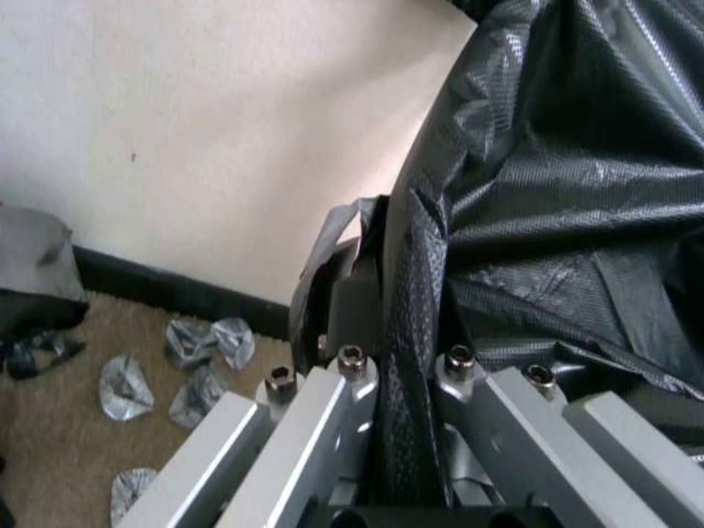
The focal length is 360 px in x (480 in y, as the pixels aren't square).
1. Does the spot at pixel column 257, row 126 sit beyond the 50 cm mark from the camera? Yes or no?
no
